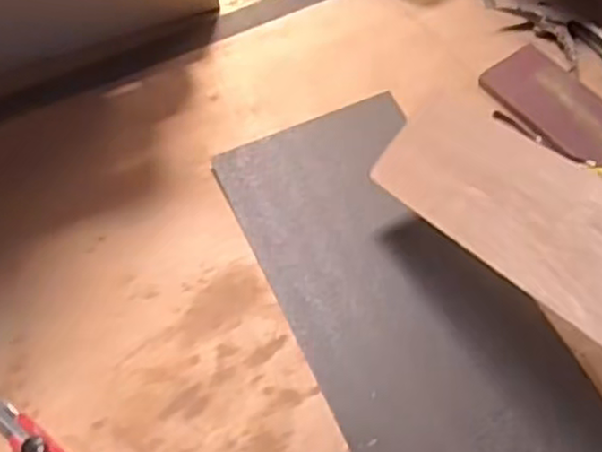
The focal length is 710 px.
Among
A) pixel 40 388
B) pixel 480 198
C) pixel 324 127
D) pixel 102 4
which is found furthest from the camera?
pixel 102 4

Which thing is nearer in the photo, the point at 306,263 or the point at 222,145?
the point at 306,263

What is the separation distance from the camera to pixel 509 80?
85.4 centimetres

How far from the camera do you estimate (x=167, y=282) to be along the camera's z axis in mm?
747

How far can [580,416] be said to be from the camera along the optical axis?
65.2 centimetres

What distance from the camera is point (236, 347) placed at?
0.714 metres

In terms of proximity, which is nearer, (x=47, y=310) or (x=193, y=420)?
(x=193, y=420)

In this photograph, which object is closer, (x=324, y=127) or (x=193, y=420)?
(x=193, y=420)

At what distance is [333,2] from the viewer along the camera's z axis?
3.148ft

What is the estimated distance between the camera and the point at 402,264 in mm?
747

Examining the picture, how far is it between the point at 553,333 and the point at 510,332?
43 millimetres

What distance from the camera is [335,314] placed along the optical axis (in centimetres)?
72.3

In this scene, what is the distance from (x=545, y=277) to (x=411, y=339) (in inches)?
6.73

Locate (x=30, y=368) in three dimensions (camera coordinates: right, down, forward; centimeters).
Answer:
(-26.1, 13.7, 71.7)

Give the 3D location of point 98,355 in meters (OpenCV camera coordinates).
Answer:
(-0.196, 0.125, 0.714)

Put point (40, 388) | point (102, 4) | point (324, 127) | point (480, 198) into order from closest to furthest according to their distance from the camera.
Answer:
point (480, 198), point (40, 388), point (324, 127), point (102, 4)

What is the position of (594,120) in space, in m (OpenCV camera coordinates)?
(0.345, -0.124, 0.816)

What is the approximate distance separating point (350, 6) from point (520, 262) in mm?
498

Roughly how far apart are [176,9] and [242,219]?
348 millimetres

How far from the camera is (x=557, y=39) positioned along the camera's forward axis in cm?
87.8

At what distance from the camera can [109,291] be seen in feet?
2.444

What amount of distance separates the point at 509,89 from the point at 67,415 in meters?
0.605

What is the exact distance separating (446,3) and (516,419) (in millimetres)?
553
